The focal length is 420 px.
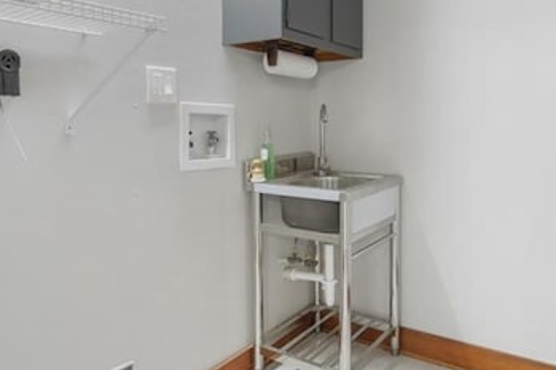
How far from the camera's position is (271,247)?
2112 millimetres

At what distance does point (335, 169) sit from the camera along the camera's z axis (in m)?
2.30

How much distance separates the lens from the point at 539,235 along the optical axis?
1.80 metres

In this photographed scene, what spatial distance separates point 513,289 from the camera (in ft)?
6.22

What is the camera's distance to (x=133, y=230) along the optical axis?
150cm

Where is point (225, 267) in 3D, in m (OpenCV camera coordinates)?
(-0.22, 0.33, 1.88)

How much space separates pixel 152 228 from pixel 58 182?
1.25ft

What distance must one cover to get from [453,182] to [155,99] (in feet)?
4.52

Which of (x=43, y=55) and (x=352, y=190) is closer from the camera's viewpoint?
(x=43, y=55)

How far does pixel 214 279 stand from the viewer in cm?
184

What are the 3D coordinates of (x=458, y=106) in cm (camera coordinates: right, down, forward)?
(84, -37, 190)

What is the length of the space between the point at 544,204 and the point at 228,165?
135 centimetres

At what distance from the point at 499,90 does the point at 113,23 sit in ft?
5.16

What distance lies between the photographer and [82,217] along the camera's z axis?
135 centimetres

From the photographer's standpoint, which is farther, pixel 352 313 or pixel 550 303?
pixel 352 313

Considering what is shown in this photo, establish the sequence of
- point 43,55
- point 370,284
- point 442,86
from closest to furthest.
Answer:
point 43,55, point 442,86, point 370,284

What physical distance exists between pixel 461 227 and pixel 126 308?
1.45 metres

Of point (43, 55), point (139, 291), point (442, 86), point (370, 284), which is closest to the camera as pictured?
point (43, 55)

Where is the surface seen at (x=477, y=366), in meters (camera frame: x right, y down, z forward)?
(0.91, 0.80, 2.02)

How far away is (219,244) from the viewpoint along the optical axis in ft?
6.03

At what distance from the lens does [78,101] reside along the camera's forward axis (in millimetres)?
1288

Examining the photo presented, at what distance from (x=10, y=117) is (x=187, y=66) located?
0.64 meters

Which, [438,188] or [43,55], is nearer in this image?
[43,55]
